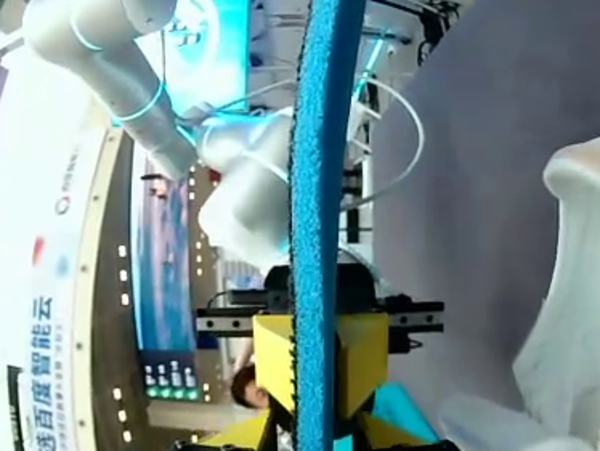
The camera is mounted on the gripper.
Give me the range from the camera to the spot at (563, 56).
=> 20.6 centimeters
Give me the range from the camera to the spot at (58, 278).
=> 563.0 centimeters
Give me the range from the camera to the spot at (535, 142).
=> 26.9 centimeters
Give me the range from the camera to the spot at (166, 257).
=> 627.0 centimeters
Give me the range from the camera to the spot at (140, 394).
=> 646.1 centimeters
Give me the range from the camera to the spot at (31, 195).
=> 485.2 centimeters
